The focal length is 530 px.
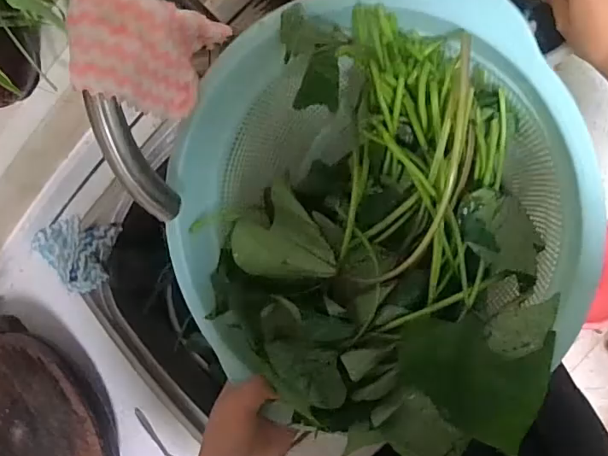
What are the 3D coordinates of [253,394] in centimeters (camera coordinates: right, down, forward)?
(-4.1, 12.0, 36.8)

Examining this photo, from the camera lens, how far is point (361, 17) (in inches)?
12.74

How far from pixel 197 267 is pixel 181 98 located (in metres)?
0.130

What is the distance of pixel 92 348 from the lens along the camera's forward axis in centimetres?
73.2

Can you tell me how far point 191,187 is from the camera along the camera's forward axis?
1.303ft

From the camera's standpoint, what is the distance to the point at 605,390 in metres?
1.169

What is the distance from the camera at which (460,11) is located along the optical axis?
11.11 inches

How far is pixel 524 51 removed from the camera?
0.889ft

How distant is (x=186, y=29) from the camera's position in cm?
34.6

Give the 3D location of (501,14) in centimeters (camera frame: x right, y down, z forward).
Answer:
(11.3, -12.4, 27.2)

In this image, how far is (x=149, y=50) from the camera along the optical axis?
0.321 m

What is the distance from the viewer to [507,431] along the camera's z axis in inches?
11.98

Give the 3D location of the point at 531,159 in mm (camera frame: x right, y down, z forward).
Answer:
(161, -47, 348)
